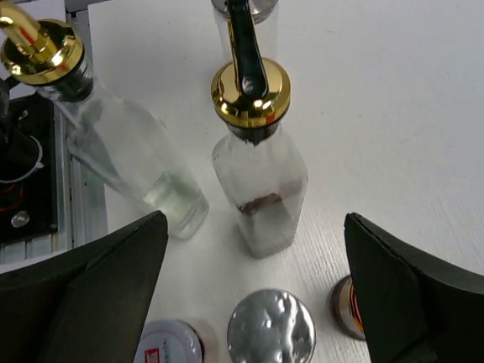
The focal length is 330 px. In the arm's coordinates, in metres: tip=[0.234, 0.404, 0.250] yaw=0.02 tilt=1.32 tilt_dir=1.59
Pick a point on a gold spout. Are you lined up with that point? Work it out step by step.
Gold spout: pixel (44, 49)
Spot straight below the gripper: (263, 287)
Offset right in the picture: about -0.095 m
Offset up in the picture: about 0.067 m
Picture right, in the arm's axes = (cos(yaw), sin(yaw)) = (cos(0.02), sin(0.02)) = (1.000, 0.020)
Picture up, in the arm's axes = (-sin(yaw), cos(yaw)) = (-0.020, 1.000)
Move = offset right * picture right + offset up * picture up = -0.095 * (1.000, 0.020) + 0.067 * (-0.020, 1.000) = (-0.096, 0.065) m
Goal = tip + move = (0.234, 0.404) + (-0.096, 0.065) = (0.138, 0.469) m
Distance to move = sqrt((-0.096)^2 + 0.065^2) = 0.116 m
Lined up (within 0.02 m)? 0.116 >= 0.02, so no
